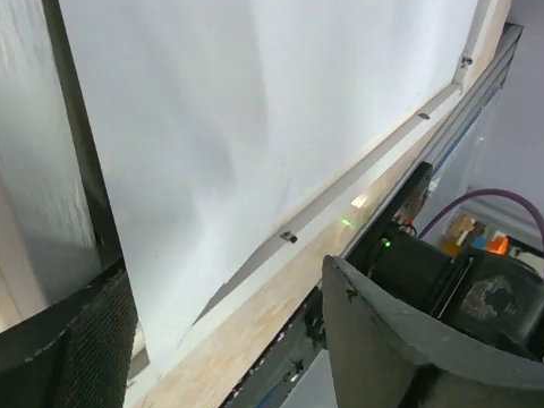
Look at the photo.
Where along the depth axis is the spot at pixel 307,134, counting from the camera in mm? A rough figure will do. approx. 220 millimeters
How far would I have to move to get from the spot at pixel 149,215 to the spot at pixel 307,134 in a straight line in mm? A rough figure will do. approx. 97 millimeters
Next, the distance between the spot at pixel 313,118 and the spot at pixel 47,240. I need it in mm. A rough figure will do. approx. 136 millimeters
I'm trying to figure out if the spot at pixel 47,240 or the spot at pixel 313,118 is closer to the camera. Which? the spot at pixel 47,240
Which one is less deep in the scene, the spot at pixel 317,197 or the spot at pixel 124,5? the spot at pixel 124,5
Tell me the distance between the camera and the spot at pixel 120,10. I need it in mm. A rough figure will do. approx. 111 millimeters
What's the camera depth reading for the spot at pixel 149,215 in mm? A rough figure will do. approx. 146 millimeters
